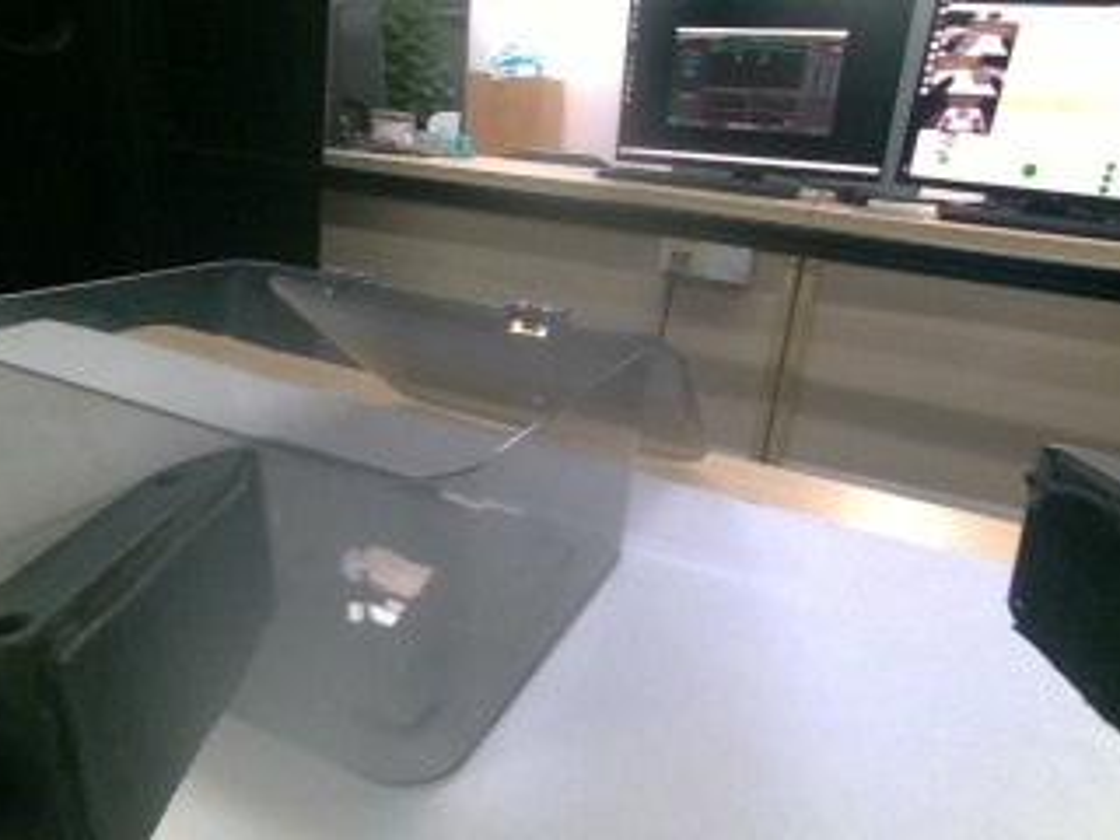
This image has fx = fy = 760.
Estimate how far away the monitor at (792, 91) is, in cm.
164.9
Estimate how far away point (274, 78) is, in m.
1.291
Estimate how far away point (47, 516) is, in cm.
24.8
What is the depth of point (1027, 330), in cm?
132.0
